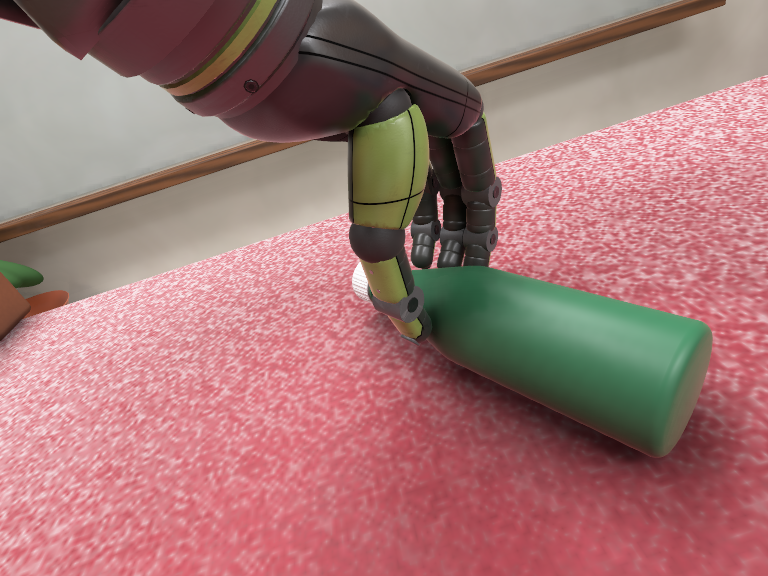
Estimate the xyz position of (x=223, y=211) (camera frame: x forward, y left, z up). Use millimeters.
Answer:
(1856, 705, 336)

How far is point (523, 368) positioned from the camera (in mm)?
170

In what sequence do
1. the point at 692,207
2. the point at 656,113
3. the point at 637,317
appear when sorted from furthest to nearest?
the point at 656,113
the point at 692,207
the point at 637,317

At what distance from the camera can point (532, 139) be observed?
192.5 cm

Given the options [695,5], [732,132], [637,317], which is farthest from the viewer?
[695,5]

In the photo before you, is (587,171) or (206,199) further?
(206,199)

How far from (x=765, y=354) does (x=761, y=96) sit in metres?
0.370

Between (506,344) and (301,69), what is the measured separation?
0.412 feet

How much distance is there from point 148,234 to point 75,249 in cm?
31.4

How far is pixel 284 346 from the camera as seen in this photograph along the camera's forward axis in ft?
0.930

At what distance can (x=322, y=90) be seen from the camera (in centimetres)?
12.6

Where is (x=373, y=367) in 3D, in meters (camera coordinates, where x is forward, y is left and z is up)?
(0.243, 0.006, -0.046)

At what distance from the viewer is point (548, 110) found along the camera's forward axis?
6.136 feet

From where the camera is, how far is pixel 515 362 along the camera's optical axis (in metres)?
0.172

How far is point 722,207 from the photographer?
0.279 m

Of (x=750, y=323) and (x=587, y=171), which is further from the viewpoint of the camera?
(x=587, y=171)

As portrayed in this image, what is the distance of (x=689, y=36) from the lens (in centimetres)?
181.1

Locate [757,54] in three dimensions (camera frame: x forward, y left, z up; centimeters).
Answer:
(190.1, -168.1, 105.1)

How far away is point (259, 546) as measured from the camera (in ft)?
0.570

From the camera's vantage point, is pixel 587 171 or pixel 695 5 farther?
pixel 695 5

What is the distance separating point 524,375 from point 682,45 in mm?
2331

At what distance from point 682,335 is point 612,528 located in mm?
70

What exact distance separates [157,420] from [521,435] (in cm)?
21.1
